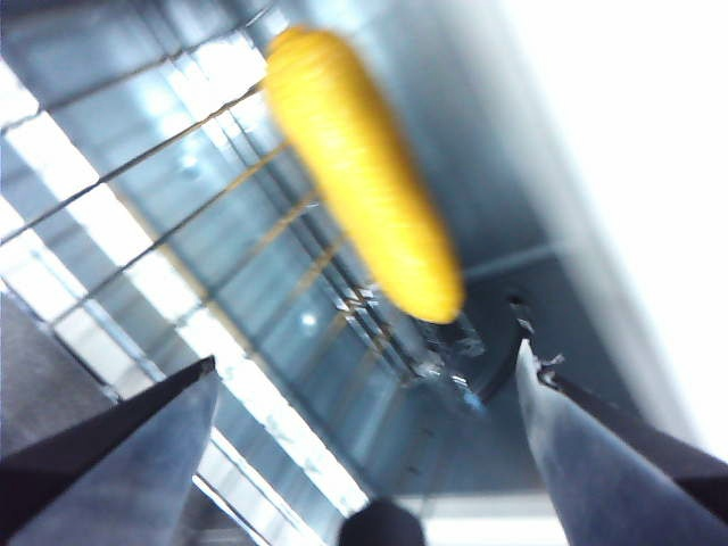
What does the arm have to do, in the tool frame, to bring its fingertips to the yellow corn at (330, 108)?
Left by 1.6 centimetres; up by 6.0 centimetres; forward by 8.7 centimetres.
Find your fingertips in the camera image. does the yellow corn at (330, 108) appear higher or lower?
Higher.
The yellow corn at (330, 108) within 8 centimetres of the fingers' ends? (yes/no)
No.
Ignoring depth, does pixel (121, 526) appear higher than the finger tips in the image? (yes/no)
No.
